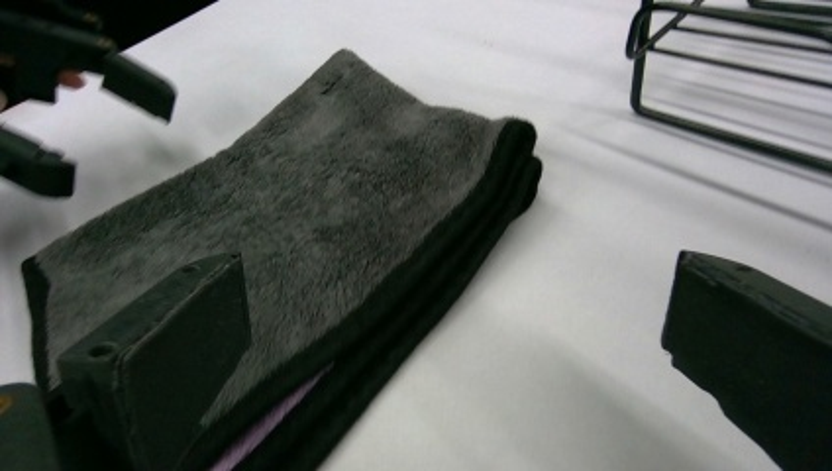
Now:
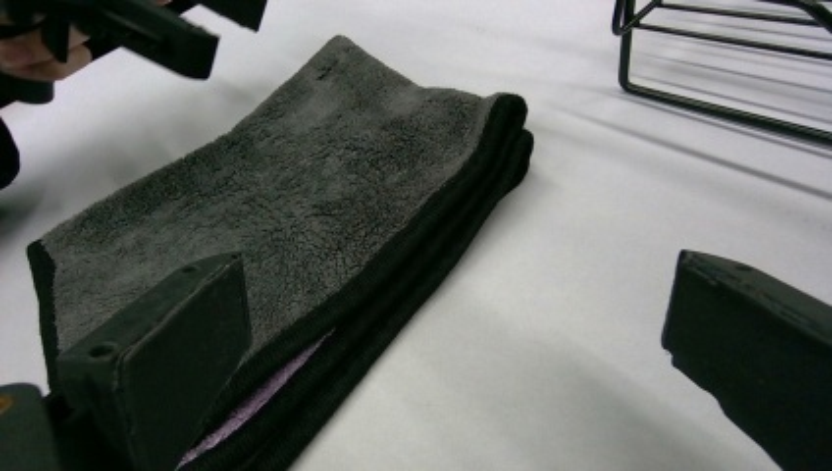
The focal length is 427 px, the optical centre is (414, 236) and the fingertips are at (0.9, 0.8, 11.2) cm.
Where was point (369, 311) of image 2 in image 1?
[370, 344]
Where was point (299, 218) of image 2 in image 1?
[299, 243]
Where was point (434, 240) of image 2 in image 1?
[438, 270]
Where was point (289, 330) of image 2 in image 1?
[286, 365]
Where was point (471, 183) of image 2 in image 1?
[478, 211]
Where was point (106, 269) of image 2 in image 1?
[101, 290]
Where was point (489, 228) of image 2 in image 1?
[495, 258]
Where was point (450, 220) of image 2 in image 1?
[455, 250]
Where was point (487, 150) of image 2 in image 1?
[495, 177]
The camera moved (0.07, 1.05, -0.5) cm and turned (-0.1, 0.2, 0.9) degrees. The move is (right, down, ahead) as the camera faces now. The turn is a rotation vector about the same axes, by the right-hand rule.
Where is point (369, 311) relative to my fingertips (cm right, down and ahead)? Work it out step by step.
Match in image 1: (370, 344)
Lens distortion: small
With the camera's turn undone = (370, 344) rotated by (0.1, -0.2, -0.9) degrees = (370, 344)
Shift in y = 344 - 311 = 33 px
Pixels from centre = 344 - 236 = 108 px
Depth = (focal length * move down - pixels from centre * move ahead) / shift = (427 * 1.05 - 108 * (-0.5)) / 33 = (448.35 - (-54)) / 33 = 502.35 / 33 = 15.2 cm
Right of the camera = (x - centre x) * depth / focal length = (369 - 414) * 15.2 / 427 = -1.6 cm
Down from the camera = (y - centre y) * depth / focal length = (311 - 236) * 15.2 / 427 = 2.7 cm
Offset = (right, down, depth) - fingertips = (-1.6, 2.7, 15.2) - (0.9, 0.8, 11.2) = (-2.5, 1.9, 4.0) cm
Would closing now pinch that exact spot? no
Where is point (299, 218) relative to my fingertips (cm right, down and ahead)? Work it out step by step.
Match in image 1: (299, 243)
Lens distortion: small
With the camera's turn undone = (299, 243) rotated by (0.1, -0.2, -0.9) degrees = (298, 244)
Shift in y = 244 - 218 = 26 px
Pixels from centre = 244 - 236 = 8 px
Depth = (focal length * move down - pixels from centre * move ahead) / shift = (427 * 1.05 - 8 * (-0.5)) / 26 = (448.35 - (-4)) / 26 = 452.35 / 26 = 17.4 cm
Right of the camera = (x - centre x) * depth / focal length = (299 - 414) * 17.4 / 427 = -4.7 cm
Down from the camera = (y - centre y) * depth / focal length = (218 - 236) * 17.4 / 427 = -0.7 cm
Offset = (right, down, depth) - fingertips = (-4.7, -0.7, 17.4) - (0.9, 0.8, 11.2) = (-5.6, -1.5, 6.2) cm
Would closing now pinch that exact spot? no
